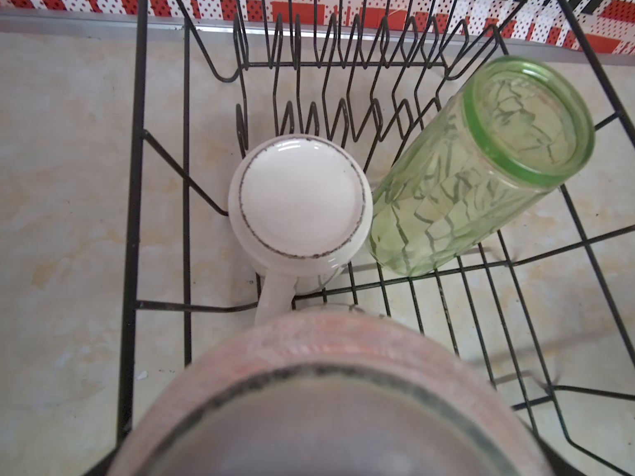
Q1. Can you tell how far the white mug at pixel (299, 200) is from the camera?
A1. Estimated at 15.6 centimetres.

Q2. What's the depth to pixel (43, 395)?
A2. 21.0 centimetres.

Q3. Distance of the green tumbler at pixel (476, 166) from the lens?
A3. Looks like 11.8 centimetres.

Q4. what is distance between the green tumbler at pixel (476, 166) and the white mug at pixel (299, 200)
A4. Looks like 8.8 centimetres.

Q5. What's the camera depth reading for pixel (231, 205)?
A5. The depth is 15.2 centimetres.

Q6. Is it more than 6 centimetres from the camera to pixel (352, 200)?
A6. yes

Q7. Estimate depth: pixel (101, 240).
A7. 24.5 centimetres, roughly.

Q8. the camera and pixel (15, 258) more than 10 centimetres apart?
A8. yes

